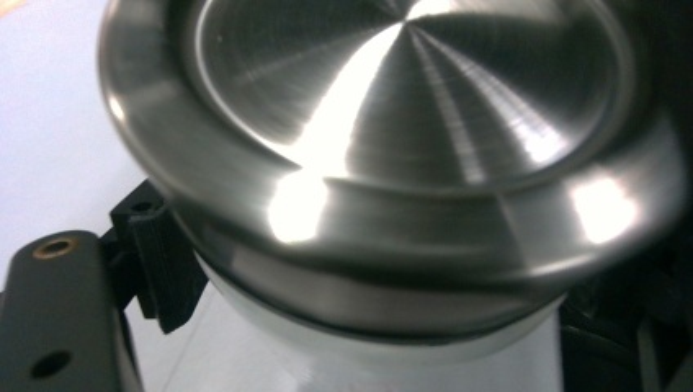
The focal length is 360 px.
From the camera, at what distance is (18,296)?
5.9cm

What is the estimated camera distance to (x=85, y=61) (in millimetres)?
305

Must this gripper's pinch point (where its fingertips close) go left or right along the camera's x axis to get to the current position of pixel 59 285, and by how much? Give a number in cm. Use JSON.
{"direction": "left", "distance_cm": 5.5}

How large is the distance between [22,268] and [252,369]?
0.470 ft

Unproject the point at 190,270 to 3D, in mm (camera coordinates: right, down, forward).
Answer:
(-38, 18, 86)

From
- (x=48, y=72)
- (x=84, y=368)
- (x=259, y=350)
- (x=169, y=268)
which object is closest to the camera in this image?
(x=84, y=368)

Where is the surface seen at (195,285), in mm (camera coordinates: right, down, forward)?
(-38, 22, 88)

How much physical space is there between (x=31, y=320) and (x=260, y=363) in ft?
0.49

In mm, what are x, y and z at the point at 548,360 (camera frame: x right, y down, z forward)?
(115, 93, 200)

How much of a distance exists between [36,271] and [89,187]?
0.21 meters

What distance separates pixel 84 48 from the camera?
31.5 centimetres

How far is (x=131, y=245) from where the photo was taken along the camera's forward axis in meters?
0.08

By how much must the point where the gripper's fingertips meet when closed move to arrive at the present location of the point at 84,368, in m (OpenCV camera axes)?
(-0.041, 0.028, -0.059)

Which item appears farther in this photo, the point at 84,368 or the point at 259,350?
the point at 259,350

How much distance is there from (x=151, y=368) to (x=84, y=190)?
5.12 inches

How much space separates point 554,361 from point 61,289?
23.1cm

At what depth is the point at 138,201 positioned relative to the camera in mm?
79

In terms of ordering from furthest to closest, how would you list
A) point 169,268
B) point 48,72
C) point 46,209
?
point 48,72 > point 46,209 > point 169,268

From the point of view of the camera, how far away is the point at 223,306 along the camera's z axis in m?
0.20

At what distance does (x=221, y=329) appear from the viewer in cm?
19.4

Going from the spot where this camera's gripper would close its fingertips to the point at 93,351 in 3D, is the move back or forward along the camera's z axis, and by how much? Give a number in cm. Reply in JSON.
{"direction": "back", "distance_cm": 5.7}

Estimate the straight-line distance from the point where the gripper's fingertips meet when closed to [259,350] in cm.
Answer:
13.1

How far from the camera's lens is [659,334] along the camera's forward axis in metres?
0.06

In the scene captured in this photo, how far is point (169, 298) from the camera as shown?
81 millimetres

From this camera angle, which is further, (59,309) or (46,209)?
(46,209)

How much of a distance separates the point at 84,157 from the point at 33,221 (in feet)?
0.17
